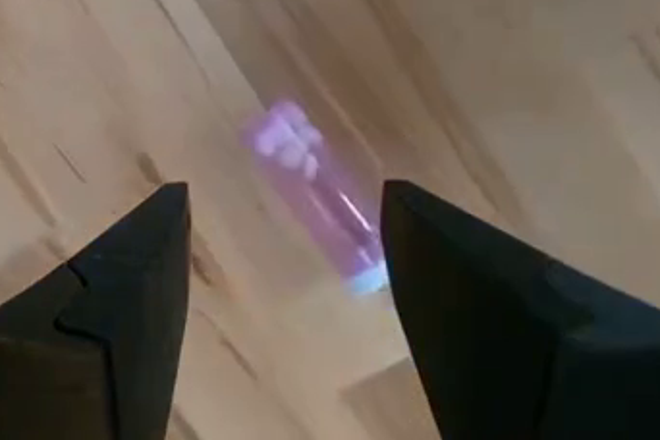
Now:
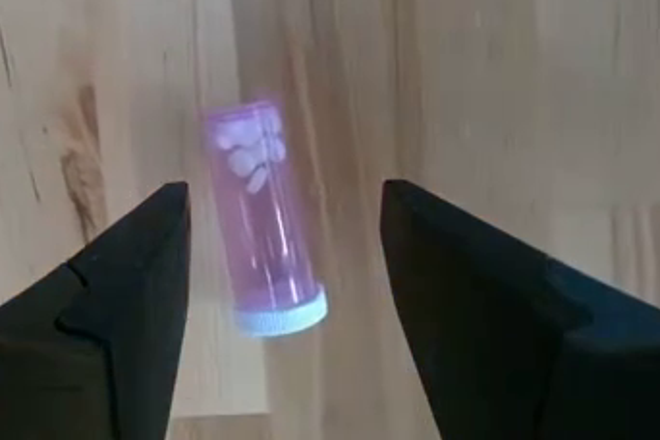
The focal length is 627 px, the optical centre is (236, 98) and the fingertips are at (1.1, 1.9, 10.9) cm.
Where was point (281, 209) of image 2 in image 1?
[341, 181]
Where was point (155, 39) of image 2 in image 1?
[173, 90]
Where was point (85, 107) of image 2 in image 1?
[149, 172]
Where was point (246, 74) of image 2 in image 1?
[256, 83]
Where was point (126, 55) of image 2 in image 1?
[160, 115]
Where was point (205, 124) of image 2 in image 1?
[246, 141]
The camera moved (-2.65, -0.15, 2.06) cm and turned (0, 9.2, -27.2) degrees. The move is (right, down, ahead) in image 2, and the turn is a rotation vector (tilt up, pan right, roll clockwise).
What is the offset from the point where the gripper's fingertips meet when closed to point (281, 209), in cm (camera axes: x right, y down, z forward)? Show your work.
Match in image 1: (341, 181)
Lens distortion: small
Without the rotation = (341, 181) rotated by (0, -9.2, 27.2) degrees = (194, 195)
Shift in x = 194 - 281 = -87 px
Pixels from centre = 194 - 236 = -42 px
Depth = (focal length * move right - pixels from centre * move ahead) / shift = (627 * (-2.65) - (-42) * 2.06) / (-87) = (-1661.55 - (-86.52)) / (-87) = -1575.03 / (-87) = 18.1 cm
Right of the camera = (x - centre x) * depth / focal length = (281 - 236) * 18.1 / 627 = 1.3 cm
Down from the camera = (y - centre y) * depth / focal length = (209 - 98) * 18.1 / 627 = 3.2 cm
From the fingertips = (right, down, depth) - fingertips = (1.3, 3.2, 18.1) - (1.1, 1.9, 10.9) = (0.2, 1.3, 7.2) cm
Would the fingertips close on that exact spot? no
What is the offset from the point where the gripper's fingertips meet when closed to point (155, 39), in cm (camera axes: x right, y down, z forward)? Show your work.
Match in image 1: (173, 90)
Lens distortion: small
Without the rotation = (173, 90) rotated by (0, -9.2, 27.2) degrees = (84, 37)
Shift in x = 84 - 155 = -71 px
Pixels from centre = 84 - 236 = -152 px
Depth = (focal length * move right - pixels from centre * move ahead) / shift = (627 * (-2.65) - (-152) * 2.06) / (-71) = (-1661.55 - (-313.12)) / (-71) = -1348.43 / (-71) = 19.0 cm
Right of the camera = (x - centre x) * depth / focal length = (155 - 236) * 19.0 / 627 = -2.5 cm
Down from the camera = (y - centre y) * depth / focal length = (39 - 98) * 19.0 / 627 = -1.8 cm
From the fingertips = (right, down, depth) - fingertips = (-2.5, -1.8, 19.0) - (1.1, 1.9, 10.9) = (-3.6, -3.7, 8.1) cm
Would the fingertips close on that exact spot? no
